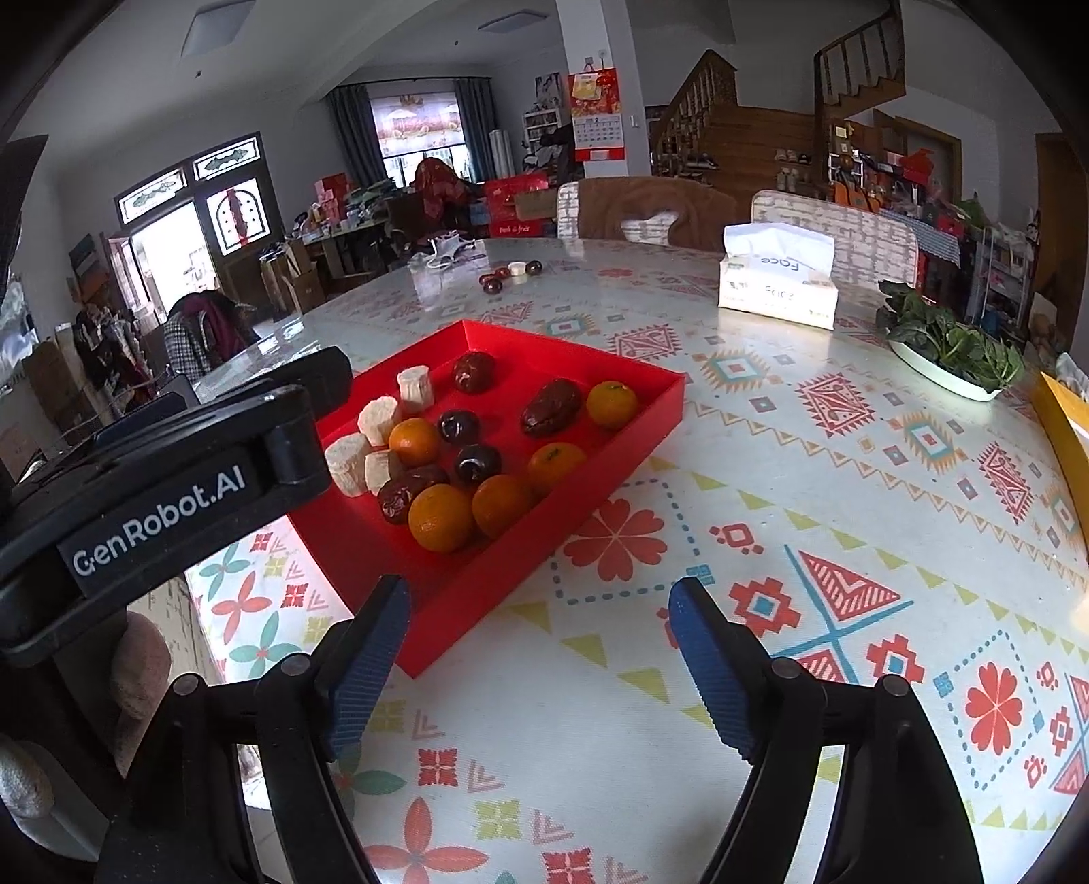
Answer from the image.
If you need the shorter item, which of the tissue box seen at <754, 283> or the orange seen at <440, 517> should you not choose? the tissue box
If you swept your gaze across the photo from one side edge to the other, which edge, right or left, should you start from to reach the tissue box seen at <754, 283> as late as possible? left
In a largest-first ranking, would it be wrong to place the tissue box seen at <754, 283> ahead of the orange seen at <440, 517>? no
